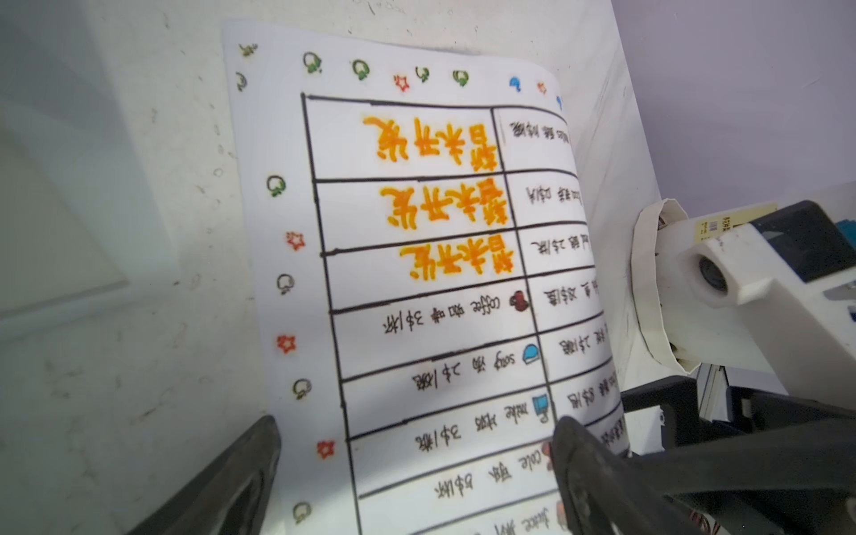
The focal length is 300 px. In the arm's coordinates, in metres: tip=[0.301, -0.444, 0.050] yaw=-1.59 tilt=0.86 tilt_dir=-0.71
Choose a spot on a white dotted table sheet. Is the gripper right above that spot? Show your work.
White dotted table sheet: at (435, 335)
Where the gripper would land: (383, 412)
Error right in the picture ≈ 0.020 m
Error up in the picture ≈ 0.026 m
Picture right, in the arm's axes = (cos(yaw), sin(yaw)) = (cos(-1.59), sin(-1.59)) = (-0.019, -1.000)
Picture up, in the arm's axes = (-sin(yaw), cos(yaw)) = (1.000, -0.019)
Move = error right · picture right + error up · picture up = 0.020 · (-0.019, -1.000) + 0.026 · (1.000, -0.019) = (0.026, -0.020) m
Goal = tip + move = (0.301, -0.444) + (0.026, -0.020) = (0.327, -0.464) m
Length of the move = √(0.026² + (-0.020)²) = 0.033 m
Lined up (within 0.02 m)? 0.033 ≥ 0.02, so no
